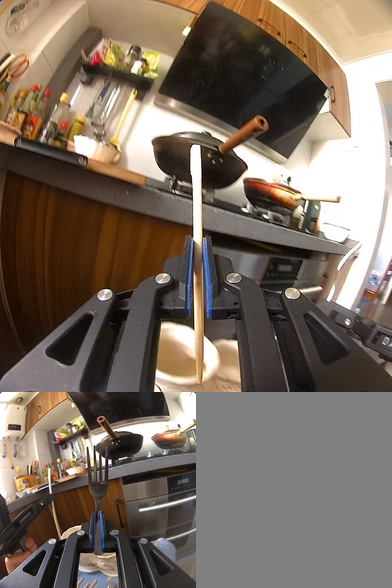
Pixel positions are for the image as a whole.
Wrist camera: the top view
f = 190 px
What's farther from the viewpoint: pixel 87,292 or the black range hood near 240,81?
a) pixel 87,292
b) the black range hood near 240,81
b) the black range hood near 240,81
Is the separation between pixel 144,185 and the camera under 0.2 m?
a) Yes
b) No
b) No
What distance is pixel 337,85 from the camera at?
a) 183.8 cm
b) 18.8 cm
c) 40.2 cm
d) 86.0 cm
d) 86.0 cm
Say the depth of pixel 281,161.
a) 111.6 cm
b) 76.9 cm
a) 111.6 cm
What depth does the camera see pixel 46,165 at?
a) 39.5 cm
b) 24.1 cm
b) 24.1 cm
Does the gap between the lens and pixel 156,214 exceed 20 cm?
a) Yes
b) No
a) Yes
